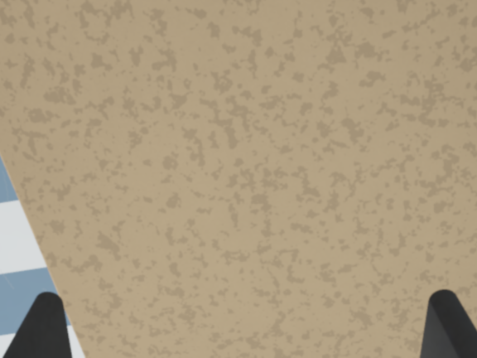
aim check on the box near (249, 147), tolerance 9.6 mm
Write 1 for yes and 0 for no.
0
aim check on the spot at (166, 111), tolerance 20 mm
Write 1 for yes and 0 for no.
0
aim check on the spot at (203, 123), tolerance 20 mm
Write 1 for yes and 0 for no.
0
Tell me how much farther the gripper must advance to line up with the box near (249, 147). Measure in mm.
35 mm
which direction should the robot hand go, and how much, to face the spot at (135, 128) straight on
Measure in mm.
26 mm to the left / 28 mm up
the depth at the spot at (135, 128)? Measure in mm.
126 mm
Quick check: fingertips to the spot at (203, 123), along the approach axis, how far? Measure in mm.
35 mm
